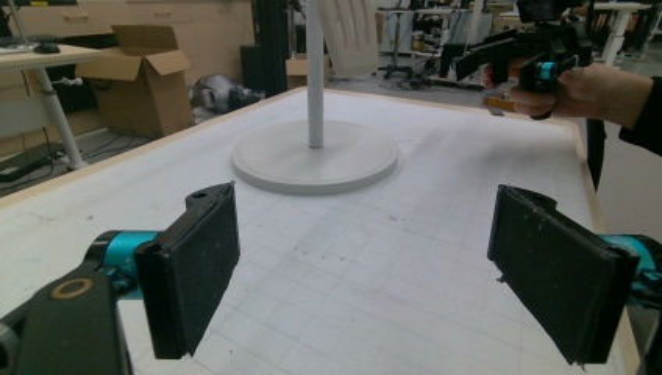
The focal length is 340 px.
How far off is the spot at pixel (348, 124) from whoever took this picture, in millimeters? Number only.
508
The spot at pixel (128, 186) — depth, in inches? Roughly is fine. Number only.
14
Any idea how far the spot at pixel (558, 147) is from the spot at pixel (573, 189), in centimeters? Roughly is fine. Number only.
12
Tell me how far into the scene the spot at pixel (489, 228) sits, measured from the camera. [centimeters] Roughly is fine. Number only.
30
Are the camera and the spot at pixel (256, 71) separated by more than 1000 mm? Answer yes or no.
Yes.
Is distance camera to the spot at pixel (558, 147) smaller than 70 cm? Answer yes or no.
Yes.
